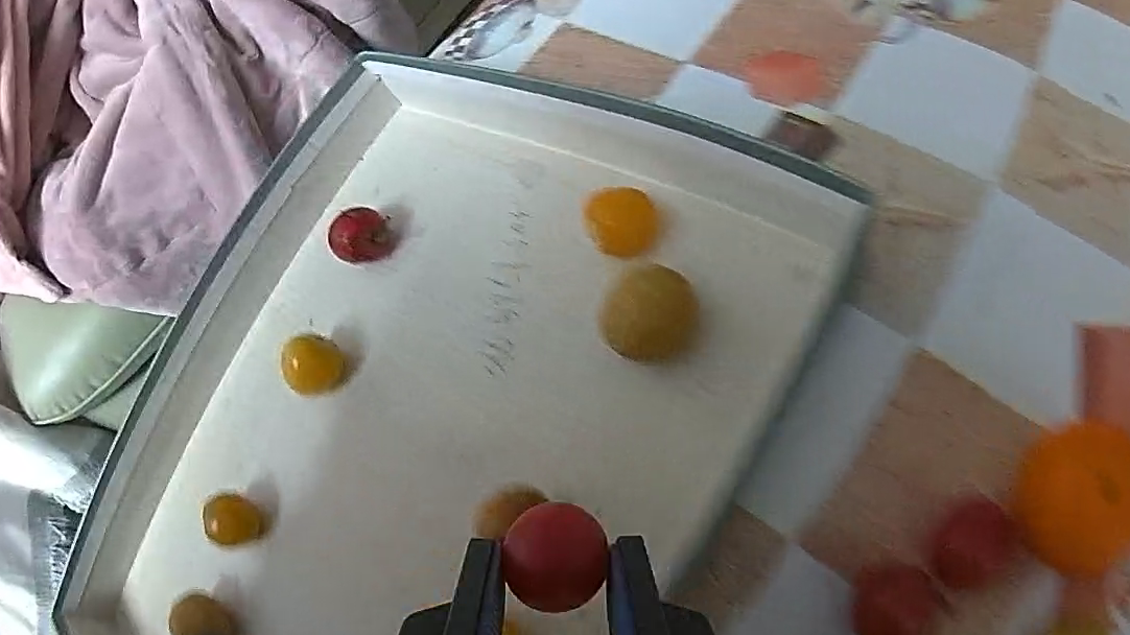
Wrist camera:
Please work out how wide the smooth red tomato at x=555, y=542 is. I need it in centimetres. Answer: 1.9 cm.
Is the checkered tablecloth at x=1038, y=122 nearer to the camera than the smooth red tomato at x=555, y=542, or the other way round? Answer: The smooth red tomato.
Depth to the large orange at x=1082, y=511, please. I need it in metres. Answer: 0.107 m.
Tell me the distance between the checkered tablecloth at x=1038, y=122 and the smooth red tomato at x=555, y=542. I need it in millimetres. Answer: 215 mm.
